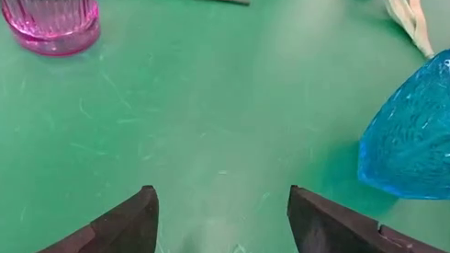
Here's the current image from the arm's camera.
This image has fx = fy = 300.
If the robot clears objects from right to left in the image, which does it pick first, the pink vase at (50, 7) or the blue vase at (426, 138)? the blue vase
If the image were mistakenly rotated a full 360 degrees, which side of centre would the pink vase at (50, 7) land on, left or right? left
